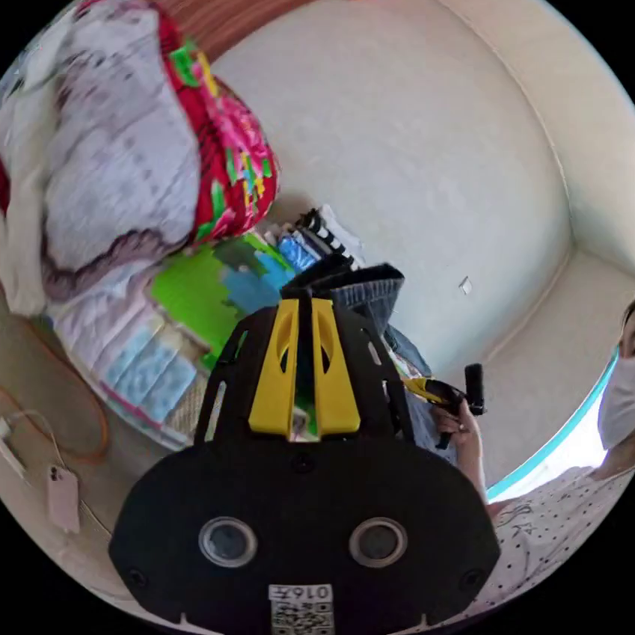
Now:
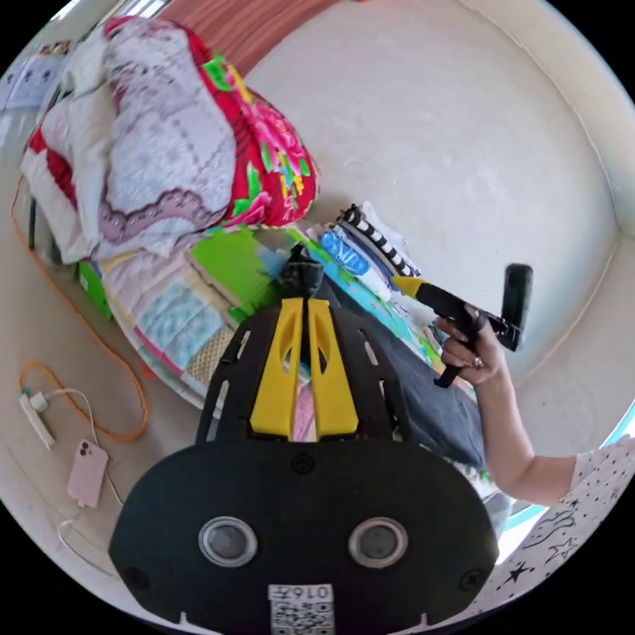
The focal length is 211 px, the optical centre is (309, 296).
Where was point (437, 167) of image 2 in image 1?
[400, 175]
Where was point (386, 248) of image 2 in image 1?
[344, 255]
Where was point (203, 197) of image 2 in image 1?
[163, 232]
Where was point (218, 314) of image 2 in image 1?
[190, 364]
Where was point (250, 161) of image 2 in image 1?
[216, 178]
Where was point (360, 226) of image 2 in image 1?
[320, 233]
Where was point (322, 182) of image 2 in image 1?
[283, 181]
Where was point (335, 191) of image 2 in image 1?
[295, 189]
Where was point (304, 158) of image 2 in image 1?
[267, 158]
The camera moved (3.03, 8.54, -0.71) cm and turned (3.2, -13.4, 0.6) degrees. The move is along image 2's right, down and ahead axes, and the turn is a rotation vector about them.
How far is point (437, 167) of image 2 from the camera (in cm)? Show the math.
In image 1: (400, 175)
Lens distortion: too large to triangulate
Depth by eye ≈ 109.6 cm
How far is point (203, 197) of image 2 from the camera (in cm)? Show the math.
In image 1: (163, 232)
Lens distortion: too large to triangulate
Depth by eye ≈ 28.3 cm
